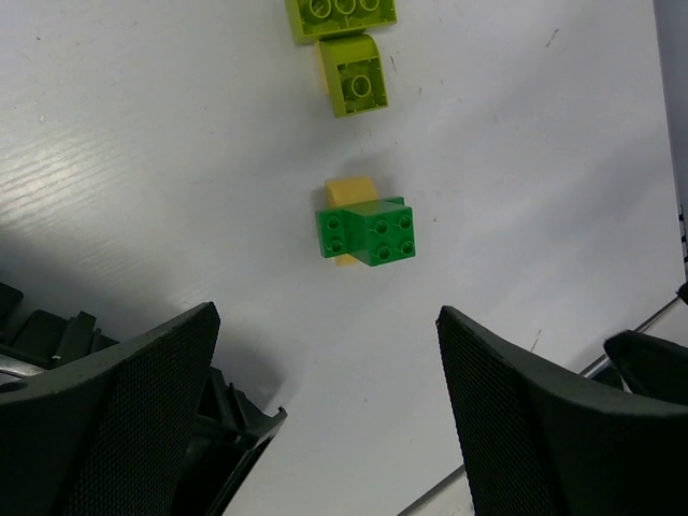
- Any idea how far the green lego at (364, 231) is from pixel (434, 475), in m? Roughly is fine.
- Around 0.28 m.
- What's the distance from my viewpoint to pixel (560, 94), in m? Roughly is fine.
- 0.35 m or so.
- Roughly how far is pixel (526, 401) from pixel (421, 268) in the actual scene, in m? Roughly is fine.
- approx 0.27 m
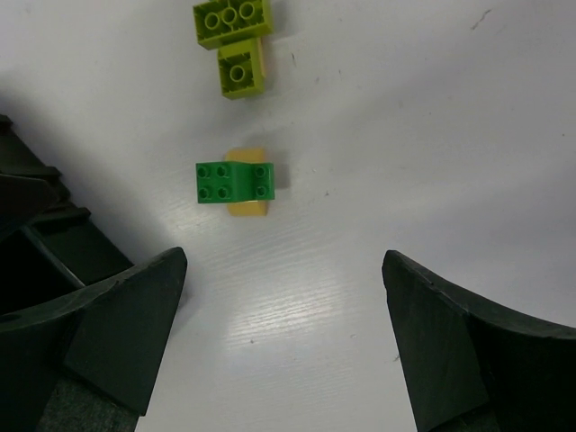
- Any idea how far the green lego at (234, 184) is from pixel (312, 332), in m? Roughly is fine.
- Around 0.16 m.
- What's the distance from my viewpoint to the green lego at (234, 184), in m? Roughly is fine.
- 0.27 m or so.
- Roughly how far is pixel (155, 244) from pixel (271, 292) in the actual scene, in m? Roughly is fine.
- approx 0.13 m
